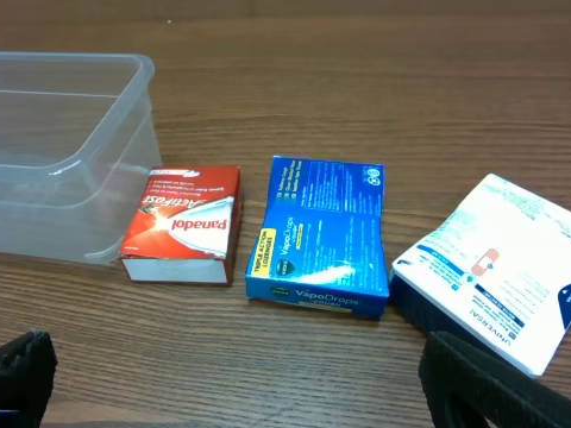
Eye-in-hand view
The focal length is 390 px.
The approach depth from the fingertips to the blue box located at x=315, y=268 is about 12.0cm.
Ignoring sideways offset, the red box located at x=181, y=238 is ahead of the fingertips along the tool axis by 14.5cm.
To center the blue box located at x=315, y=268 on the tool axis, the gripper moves 4.8cm right and 5.2cm down.
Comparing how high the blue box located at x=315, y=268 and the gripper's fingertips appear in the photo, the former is higher.
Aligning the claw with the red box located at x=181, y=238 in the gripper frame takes 3.3cm left and 4.6cm down.
